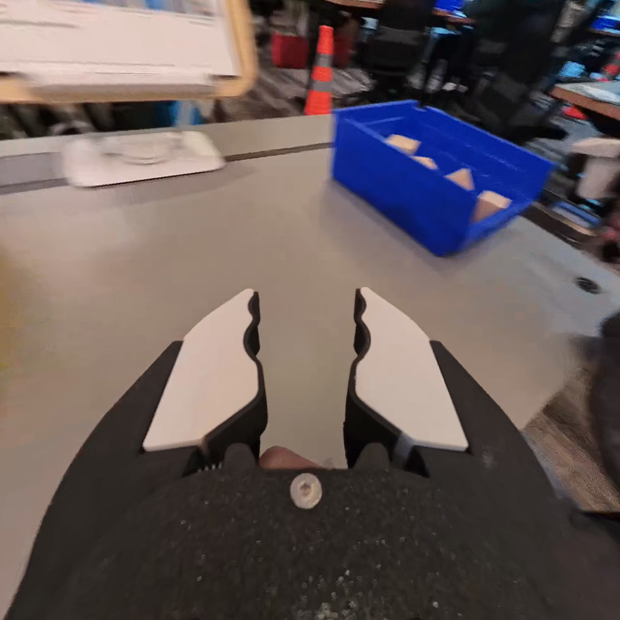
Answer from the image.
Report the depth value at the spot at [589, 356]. Roughly 30.7 cm
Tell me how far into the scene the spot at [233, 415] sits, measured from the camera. Roughly 6.7 cm
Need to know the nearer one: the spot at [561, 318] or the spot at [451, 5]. The spot at [561, 318]
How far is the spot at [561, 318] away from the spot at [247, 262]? Roughly 41.6 cm
